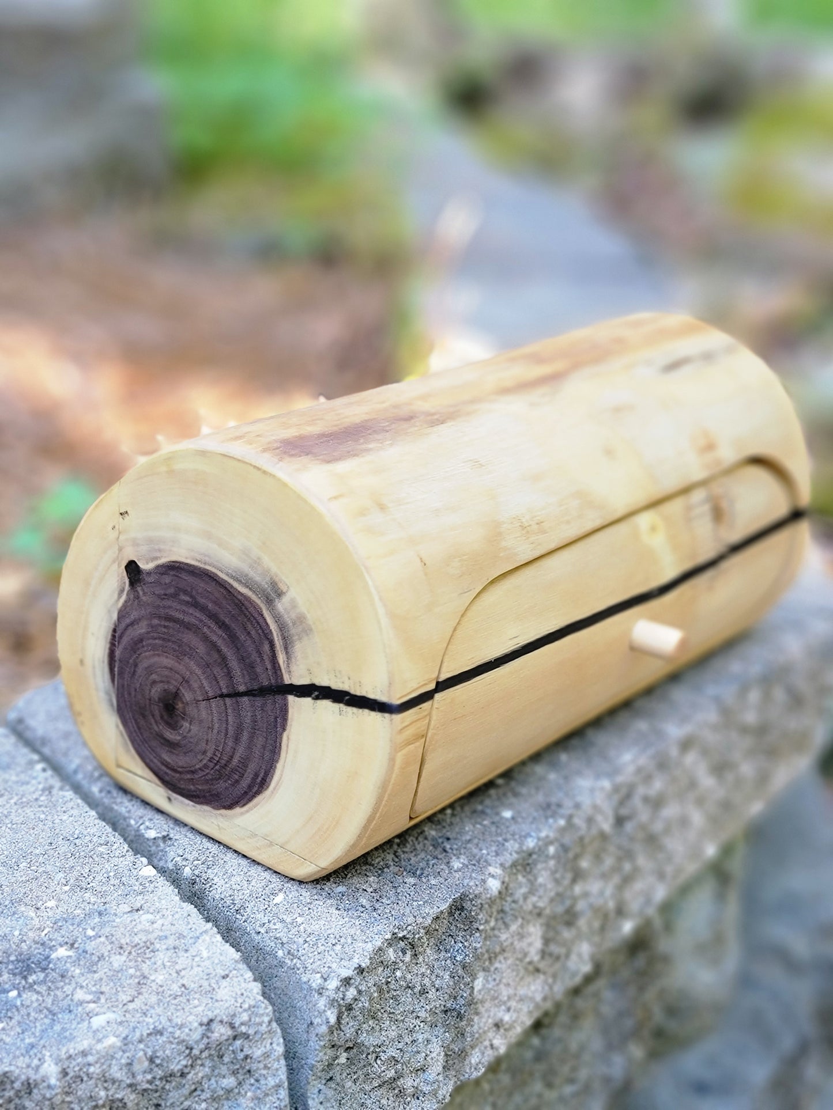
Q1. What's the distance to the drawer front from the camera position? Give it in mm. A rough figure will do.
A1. 513

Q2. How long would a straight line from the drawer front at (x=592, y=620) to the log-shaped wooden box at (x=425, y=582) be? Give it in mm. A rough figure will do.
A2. 81

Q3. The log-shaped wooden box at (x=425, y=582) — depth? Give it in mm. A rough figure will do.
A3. 452

